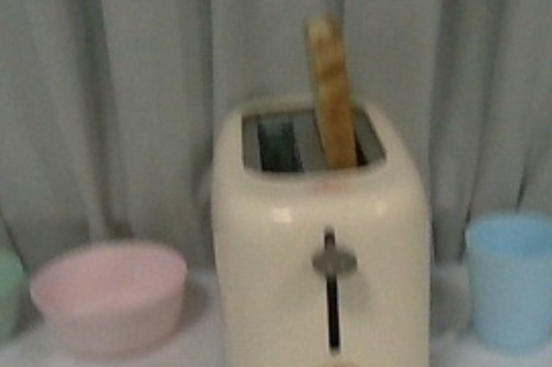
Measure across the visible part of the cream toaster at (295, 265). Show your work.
Real span ≈ 12.5 cm
Edges: (217, 270), (430, 258)
Span in the image = √((430 - 217)² + (270 - 258)²) = 213 px
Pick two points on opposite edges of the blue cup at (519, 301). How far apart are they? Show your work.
Real span ≈ 11.0 cm
Edges: (519, 213), (519, 351)
Span in the image = 351 - 213 = 138 px
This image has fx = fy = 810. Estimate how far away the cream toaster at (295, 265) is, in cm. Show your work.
Distance = focal length × real span / span in the image = 810 × 12.5 / 213 = 47.5 cm
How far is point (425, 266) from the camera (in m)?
0.481
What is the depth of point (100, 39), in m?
0.608
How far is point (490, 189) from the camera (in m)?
0.671
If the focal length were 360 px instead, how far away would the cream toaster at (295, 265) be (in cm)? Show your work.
Distance = focal length × real span / span in the image = 360 × 12.5 / 213 = 21.1 cm
